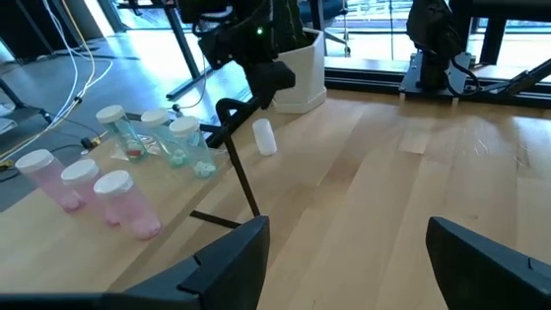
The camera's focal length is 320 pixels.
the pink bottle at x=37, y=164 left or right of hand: left
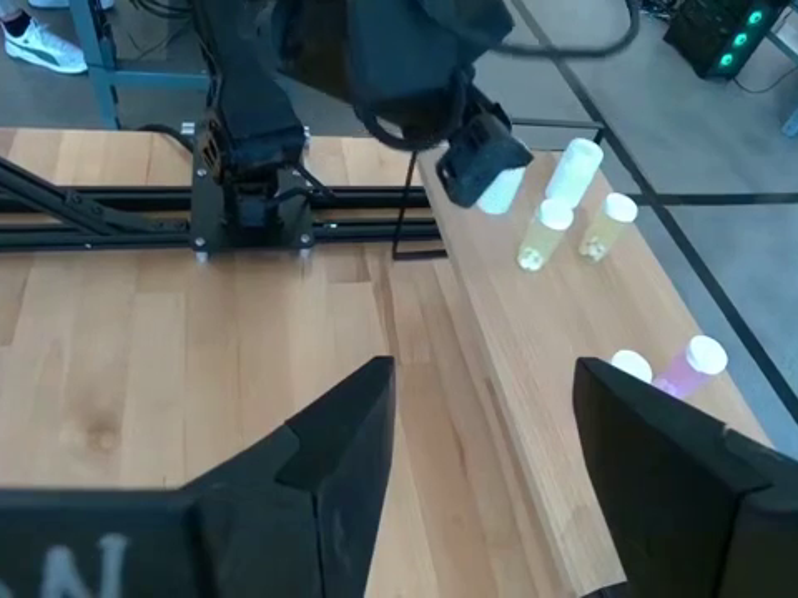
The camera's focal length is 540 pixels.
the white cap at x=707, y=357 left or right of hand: right
